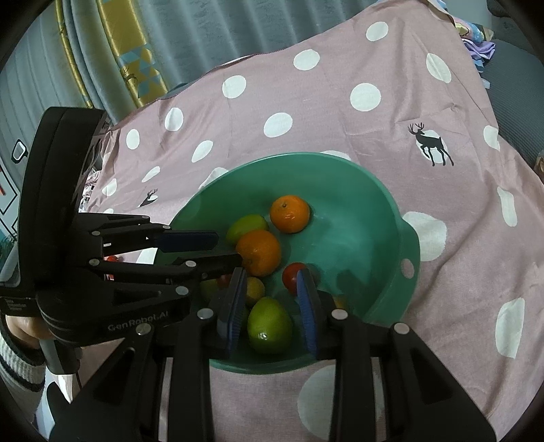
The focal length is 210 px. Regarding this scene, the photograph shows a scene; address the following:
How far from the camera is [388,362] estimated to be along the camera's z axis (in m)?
0.054

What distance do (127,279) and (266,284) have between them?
0.134m

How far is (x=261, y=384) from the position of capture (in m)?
0.133

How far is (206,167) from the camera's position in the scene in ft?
1.389

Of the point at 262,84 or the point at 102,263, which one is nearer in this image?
the point at 102,263

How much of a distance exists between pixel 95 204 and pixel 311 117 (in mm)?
741

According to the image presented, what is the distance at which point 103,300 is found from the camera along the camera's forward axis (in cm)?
6.6

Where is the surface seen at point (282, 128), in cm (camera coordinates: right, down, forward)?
(2.0, -20.2, 41.8)

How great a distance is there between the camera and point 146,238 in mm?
144

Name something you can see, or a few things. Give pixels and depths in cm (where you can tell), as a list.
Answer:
- red tomato [293,277]
- striped sleeve [20,356]
- lime [268,326]: 14.3 cm

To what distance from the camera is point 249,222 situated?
8.97 inches

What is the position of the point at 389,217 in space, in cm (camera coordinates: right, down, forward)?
(8.1, -0.3, 13.0)

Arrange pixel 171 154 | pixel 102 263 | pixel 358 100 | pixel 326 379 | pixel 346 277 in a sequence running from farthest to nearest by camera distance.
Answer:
pixel 171 154 → pixel 358 100 → pixel 346 277 → pixel 326 379 → pixel 102 263

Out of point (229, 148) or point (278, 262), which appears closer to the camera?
point (278, 262)

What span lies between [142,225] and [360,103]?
1.369ft

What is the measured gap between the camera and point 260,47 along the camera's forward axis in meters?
0.689

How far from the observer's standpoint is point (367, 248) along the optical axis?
0.591 feet

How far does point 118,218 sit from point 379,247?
8.77 inches
